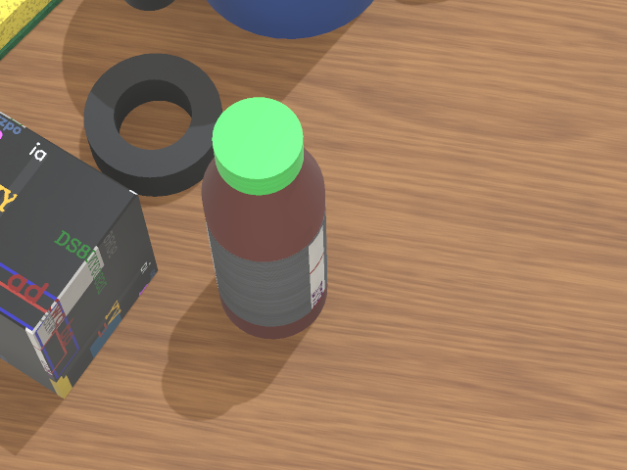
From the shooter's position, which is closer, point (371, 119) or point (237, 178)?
point (237, 178)

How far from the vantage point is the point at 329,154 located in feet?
2.411

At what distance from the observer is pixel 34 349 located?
0.645 metres

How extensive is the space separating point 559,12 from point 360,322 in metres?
0.165

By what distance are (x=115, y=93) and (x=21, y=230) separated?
0.347 ft

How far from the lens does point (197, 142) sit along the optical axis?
71.7cm

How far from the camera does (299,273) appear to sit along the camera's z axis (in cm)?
64.8

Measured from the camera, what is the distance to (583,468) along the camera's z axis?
0.681 metres

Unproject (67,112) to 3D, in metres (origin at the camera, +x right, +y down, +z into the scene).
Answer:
(-0.104, -0.052, 0.744)

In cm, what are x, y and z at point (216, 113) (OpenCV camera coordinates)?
(-4.0, -5.0, 72.2)

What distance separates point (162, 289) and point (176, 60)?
96 millimetres

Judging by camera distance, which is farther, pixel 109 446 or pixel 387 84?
pixel 387 84

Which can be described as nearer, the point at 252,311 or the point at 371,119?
the point at 252,311

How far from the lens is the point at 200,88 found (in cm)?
72.6

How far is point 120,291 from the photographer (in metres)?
0.687

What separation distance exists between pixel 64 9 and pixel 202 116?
90mm

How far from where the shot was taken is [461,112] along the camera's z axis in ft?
2.432

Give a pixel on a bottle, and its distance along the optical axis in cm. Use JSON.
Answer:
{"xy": [265, 220], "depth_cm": 60.5}
